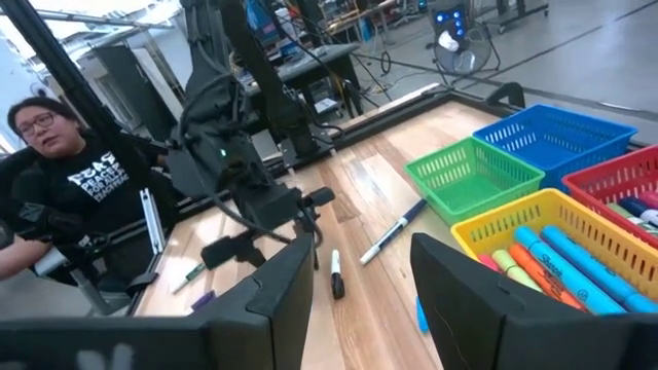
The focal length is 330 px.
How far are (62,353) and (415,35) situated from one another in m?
5.06

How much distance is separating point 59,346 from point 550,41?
4.07 meters

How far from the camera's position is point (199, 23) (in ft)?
1.41

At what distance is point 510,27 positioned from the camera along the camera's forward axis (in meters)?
4.06

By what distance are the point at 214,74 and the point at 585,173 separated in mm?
429

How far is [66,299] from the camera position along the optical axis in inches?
91.15

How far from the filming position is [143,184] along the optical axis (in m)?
0.74

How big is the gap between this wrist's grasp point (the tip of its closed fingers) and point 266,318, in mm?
56

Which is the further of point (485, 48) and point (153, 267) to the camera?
point (485, 48)

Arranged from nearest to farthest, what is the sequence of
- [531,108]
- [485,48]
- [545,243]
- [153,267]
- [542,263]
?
[542,263] < [545,243] < [531,108] < [153,267] < [485,48]

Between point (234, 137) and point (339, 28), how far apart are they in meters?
4.56

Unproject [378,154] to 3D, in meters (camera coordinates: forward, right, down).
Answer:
(0.692, 0.101, -0.067)

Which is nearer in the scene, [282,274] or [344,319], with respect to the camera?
[282,274]

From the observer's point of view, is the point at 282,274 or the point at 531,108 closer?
the point at 282,274

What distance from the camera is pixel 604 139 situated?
40.0cm

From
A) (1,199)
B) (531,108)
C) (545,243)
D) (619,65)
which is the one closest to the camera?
(545,243)

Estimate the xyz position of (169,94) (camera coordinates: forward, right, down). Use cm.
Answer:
(426.4, -206.6, -119.4)

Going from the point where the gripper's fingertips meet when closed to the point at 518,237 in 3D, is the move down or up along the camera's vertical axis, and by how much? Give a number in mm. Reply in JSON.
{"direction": "down", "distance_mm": 33}

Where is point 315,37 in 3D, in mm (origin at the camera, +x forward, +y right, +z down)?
(1568, -70, -704)

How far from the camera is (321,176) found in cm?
70.6

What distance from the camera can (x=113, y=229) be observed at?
86.6 centimetres

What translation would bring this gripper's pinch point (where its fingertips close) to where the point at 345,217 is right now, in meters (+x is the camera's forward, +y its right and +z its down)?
(0.431, 0.015, 0.031)

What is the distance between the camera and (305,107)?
29.25 inches

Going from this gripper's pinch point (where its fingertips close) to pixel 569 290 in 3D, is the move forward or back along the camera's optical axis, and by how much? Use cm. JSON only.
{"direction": "forward", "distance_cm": 16.6}

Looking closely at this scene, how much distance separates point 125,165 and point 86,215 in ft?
0.87

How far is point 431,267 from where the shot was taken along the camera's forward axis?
0.09m

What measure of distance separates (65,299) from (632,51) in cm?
449.0
